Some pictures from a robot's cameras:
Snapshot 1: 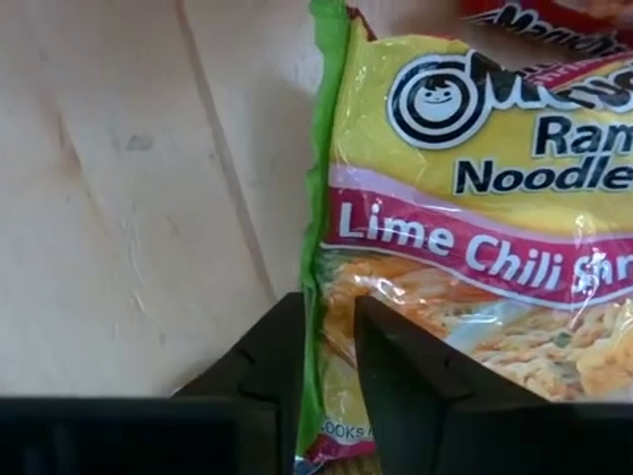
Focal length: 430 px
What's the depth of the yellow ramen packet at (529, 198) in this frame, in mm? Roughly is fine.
96
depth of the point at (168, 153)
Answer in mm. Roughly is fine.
125
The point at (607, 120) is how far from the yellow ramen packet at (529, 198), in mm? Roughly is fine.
21
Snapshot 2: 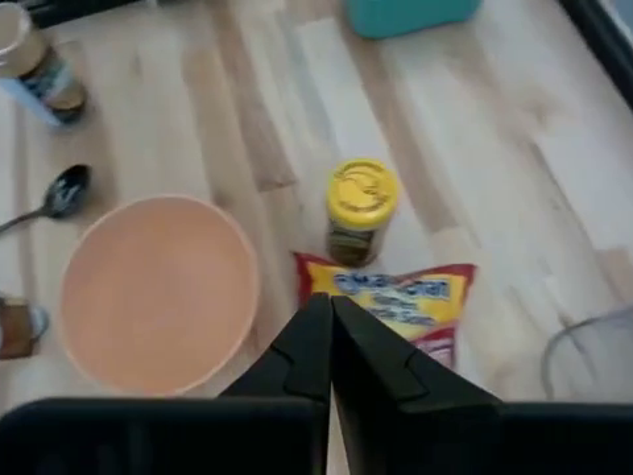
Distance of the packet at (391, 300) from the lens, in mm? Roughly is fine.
303
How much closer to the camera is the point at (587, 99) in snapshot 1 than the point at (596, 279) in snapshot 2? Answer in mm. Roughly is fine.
275
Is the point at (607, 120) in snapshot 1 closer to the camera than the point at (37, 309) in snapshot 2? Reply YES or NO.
YES
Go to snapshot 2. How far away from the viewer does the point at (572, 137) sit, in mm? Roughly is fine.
412
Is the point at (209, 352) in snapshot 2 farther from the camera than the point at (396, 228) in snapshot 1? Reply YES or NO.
YES
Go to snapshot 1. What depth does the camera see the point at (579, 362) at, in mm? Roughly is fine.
105
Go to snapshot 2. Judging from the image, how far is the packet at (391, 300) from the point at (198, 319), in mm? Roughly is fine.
161
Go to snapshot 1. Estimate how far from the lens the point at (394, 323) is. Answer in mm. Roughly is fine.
85
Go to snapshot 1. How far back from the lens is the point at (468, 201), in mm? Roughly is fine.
95
